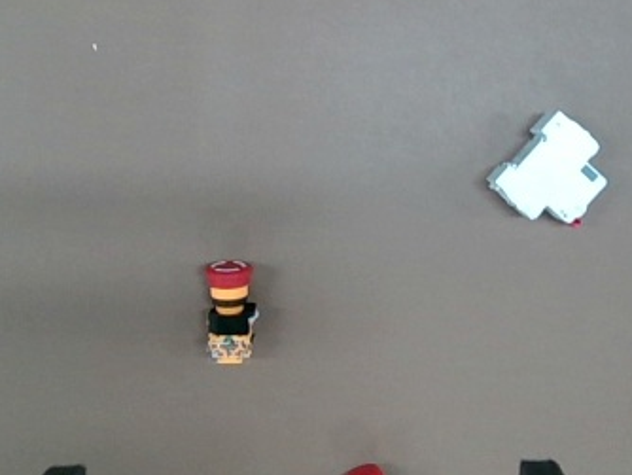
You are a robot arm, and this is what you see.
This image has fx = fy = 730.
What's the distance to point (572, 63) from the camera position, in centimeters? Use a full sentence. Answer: Point (572, 63) appears at a camera distance of 57.0 cm.
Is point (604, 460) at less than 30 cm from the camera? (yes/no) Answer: no
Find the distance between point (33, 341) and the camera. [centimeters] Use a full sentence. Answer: The depth of point (33, 341) is 61.5 cm.
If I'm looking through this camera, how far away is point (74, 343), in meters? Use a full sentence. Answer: The z-distance from the camera to point (74, 343) is 0.614 m.
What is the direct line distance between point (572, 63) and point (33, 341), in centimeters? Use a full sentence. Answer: Point (572, 63) and point (33, 341) sit about 49.3 cm from each other.
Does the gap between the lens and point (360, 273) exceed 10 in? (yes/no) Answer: yes
